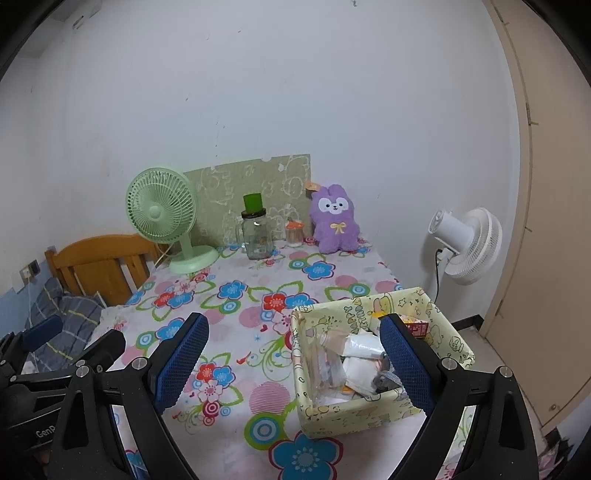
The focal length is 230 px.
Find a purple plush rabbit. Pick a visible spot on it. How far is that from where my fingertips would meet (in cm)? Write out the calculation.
Where the fingertips would meet: pixel (295, 315), depth ≈ 12.9 cm
Purple plush rabbit: pixel (337, 230), depth ≈ 63.8 cm
Ahead = object depth - fingertip depth = 63.8 - 12.9 = 50.9 cm
Right of the fingertips ≈ 12.3 cm
Down from the fingertips ≈ -9.9 cm
Straight-line distance = sqrt(ahead^2 + right^2 + down^2) = sqrt(50.9^2 + 12.3^2 + (-9.9)^2) = 53.3 cm
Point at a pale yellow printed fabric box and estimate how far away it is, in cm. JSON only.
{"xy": [349, 315], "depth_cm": 30.3}
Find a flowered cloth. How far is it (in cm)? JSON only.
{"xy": [232, 422], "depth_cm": 23.3}
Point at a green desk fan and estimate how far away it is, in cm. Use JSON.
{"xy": [161, 200], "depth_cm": 49.5}
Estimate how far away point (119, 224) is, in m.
0.733
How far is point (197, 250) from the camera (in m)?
0.731
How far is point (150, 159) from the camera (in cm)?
64.9
